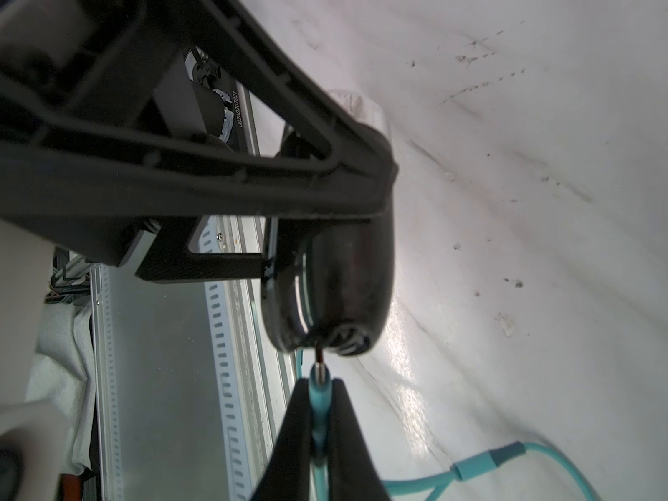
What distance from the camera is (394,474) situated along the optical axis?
220 mm

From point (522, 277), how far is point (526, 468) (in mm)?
105

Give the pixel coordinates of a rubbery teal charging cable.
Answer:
(318, 412)

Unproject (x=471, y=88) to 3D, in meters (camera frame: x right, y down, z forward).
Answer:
(0.090, -0.100, 0.187)

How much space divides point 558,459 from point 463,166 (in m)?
0.167

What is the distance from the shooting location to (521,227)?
17.4 cm

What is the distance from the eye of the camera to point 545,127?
0.167 m

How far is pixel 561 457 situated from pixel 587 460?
11 millimetres

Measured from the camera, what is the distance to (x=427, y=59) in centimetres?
20.2

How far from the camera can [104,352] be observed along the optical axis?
55.4 centimetres

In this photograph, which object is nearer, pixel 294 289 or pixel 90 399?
pixel 294 289

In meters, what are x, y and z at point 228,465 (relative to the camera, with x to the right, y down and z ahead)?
(-0.124, 0.233, 0.327)

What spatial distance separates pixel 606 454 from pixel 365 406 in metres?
0.140

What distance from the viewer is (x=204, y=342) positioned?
0.357 meters

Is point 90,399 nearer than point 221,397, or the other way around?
point 221,397

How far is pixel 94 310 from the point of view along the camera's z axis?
0.591 metres

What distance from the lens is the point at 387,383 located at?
0.222 m

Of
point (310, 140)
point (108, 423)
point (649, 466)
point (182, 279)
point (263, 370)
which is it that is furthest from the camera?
point (108, 423)
